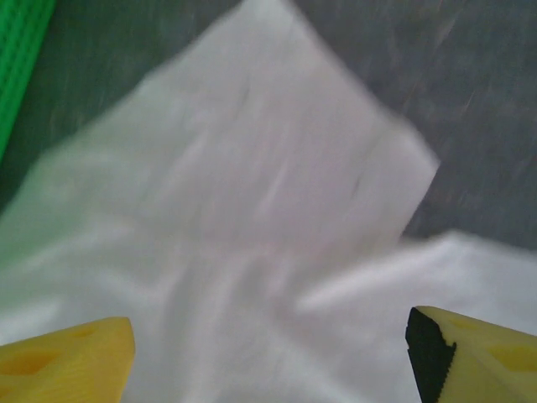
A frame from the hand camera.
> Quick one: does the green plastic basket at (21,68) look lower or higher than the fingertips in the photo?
In the photo, the green plastic basket at (21,68) appears higher than the fingertips.
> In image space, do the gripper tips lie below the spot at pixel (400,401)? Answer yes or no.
No.
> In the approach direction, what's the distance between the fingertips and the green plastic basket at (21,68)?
About 5.6 in along the axis.
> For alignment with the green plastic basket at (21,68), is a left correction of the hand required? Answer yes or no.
yes
